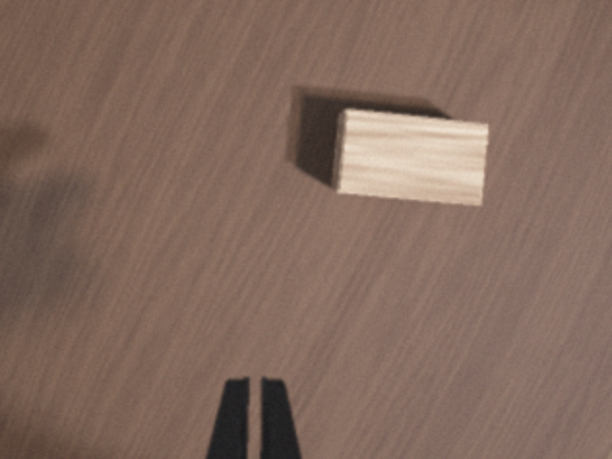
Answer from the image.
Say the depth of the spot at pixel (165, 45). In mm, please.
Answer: 252 millimetres
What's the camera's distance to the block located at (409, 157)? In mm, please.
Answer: 230 millimetres
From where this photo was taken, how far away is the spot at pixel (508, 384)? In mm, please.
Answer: 273 millimetres
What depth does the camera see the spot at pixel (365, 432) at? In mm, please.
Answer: 272 millimetres
